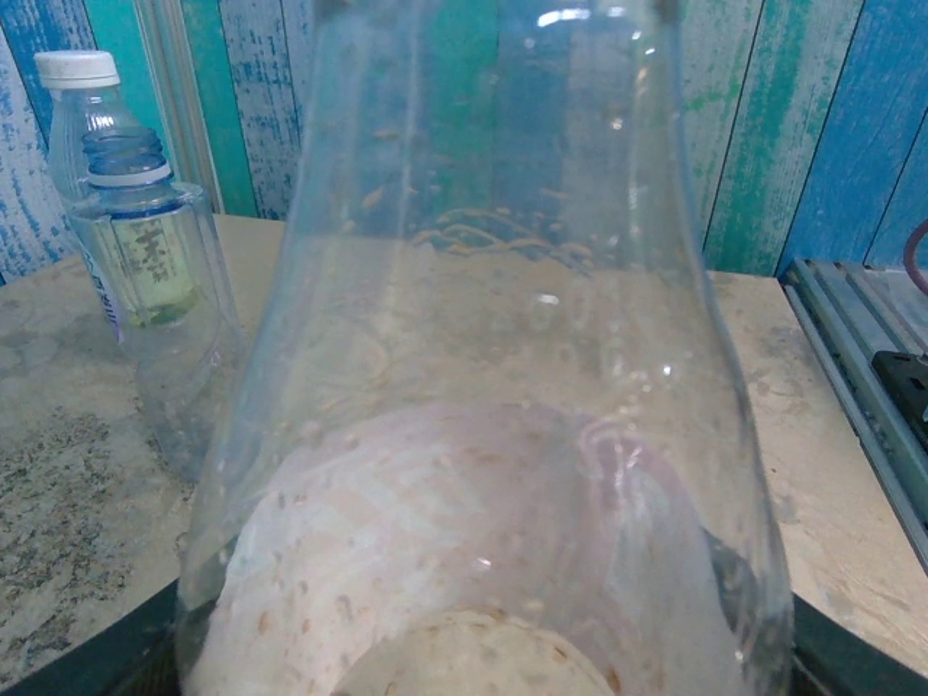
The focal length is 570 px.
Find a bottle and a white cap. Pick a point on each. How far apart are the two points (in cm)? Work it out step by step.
Bottle: at (142, 225), depth: about 23.3 cm
White cap: at (63, 68), depth: about 32.0 cm
Gap across the image: about 14.5 cm
Depth gap = 32.0 - 23.3 = 8.7 cm
Distance = sqrt(gap across the image^2 + depth gap^2) = sqrt(14.5^2 + 8.7^2) = 16.9 cm
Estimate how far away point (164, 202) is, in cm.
23.9
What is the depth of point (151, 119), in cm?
67.2
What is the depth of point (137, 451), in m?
0.335
